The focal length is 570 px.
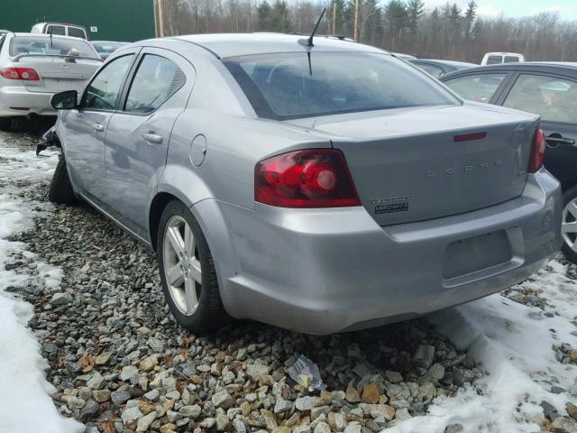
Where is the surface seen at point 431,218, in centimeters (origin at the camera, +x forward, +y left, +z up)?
(240, -60, -1)

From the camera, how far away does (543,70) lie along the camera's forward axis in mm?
4504

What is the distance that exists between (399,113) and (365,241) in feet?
2.78

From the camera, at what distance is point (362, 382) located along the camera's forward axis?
2588 millimetres

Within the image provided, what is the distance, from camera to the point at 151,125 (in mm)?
3205

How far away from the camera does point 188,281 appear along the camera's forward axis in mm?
2912

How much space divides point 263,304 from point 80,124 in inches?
104

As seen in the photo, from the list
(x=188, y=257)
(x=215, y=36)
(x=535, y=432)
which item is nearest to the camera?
(x=535, y=432)

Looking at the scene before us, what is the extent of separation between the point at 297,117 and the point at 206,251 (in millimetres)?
750

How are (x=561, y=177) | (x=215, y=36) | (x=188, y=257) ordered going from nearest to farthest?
(x=188, y=257) → (x=215, y=36) → (x=561, y=177)

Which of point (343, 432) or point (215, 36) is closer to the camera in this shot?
point (343, 432)

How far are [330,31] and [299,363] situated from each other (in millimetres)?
65200

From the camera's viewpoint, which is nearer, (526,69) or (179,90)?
(179,90)

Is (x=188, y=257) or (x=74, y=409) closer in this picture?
(x=74, y=409)

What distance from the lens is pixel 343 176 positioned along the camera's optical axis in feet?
7.28

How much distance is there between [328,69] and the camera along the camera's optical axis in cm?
303

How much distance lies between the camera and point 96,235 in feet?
14.9

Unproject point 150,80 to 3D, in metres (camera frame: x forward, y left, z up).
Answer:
(3.52, 0.85, 0.84)

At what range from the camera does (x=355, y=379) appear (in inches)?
103

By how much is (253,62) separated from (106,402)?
70.9 inches

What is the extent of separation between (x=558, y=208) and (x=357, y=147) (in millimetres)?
1280

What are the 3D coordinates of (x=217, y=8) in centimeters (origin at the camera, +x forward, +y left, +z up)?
(6781, 842, 2472)

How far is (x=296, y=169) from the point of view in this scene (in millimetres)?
2219
